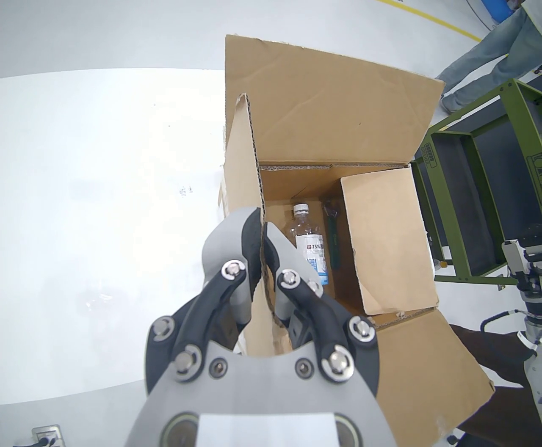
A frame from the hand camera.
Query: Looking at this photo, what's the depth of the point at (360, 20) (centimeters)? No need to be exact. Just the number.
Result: 153
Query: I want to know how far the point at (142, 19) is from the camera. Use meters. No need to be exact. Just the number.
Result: 1.05
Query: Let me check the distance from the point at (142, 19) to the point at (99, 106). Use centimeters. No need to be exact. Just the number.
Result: 124
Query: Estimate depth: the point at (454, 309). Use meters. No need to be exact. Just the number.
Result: 1.27
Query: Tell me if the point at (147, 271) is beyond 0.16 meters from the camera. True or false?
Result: true
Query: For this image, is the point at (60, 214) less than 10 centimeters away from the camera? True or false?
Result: false
